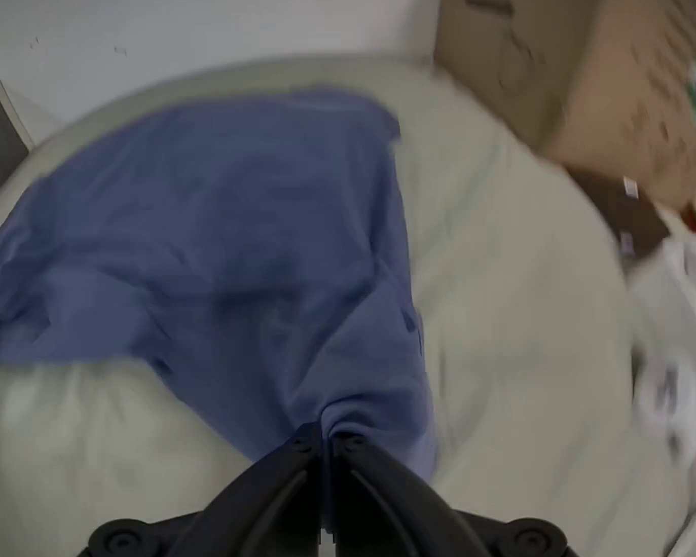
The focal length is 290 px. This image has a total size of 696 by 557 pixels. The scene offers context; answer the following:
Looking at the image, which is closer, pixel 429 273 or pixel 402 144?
pixel 429 273

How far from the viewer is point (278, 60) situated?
53.5 cm

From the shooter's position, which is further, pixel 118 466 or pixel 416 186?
pixel 416 186

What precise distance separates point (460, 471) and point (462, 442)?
0.016 metres

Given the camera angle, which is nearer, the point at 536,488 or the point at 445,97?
the point at 536,488

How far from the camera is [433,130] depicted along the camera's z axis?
31.2 centimetres

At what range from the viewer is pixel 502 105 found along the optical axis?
0.406 metres

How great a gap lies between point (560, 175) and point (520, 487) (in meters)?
0.345

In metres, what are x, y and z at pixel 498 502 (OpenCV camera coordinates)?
(0.084, 0.116, 0.109)

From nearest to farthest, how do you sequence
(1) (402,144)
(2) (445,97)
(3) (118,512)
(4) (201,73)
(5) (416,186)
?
(3) (118,512) → (5) (416,186) → (1) (402,144) → (2) (445,97) → (4) (201,73)

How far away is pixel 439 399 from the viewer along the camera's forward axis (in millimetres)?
142

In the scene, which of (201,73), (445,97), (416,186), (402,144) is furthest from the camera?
(201,73)

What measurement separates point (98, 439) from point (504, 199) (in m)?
0.372

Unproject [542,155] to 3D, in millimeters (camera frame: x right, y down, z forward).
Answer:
(260, -169, 310)

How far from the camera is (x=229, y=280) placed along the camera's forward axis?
0.173m

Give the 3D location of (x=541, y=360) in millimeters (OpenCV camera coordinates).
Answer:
(127, 49, 155)

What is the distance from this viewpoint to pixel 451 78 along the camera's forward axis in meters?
0.469

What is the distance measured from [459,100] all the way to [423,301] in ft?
1.289

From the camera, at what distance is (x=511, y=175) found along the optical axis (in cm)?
26.9

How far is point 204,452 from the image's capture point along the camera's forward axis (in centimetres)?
12.0

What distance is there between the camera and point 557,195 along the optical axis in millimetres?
259

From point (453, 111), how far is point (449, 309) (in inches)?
12.96

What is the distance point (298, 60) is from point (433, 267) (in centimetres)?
60.5
